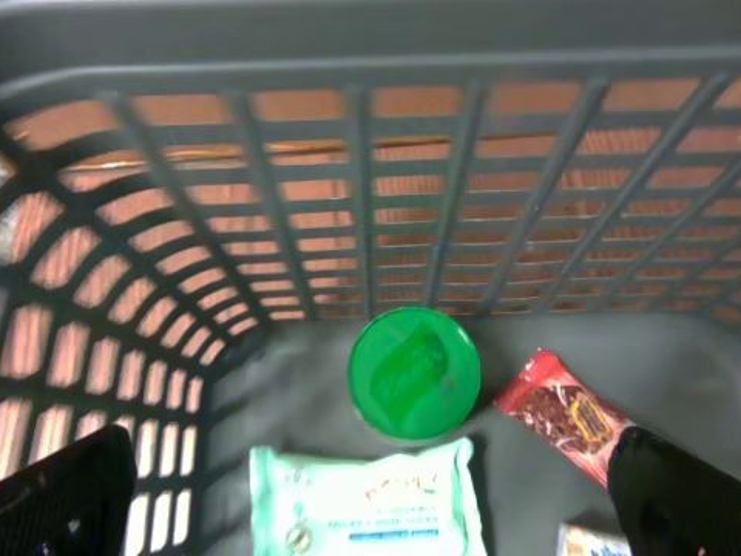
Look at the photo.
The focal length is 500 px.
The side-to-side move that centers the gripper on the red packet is 4.8 in to the right.
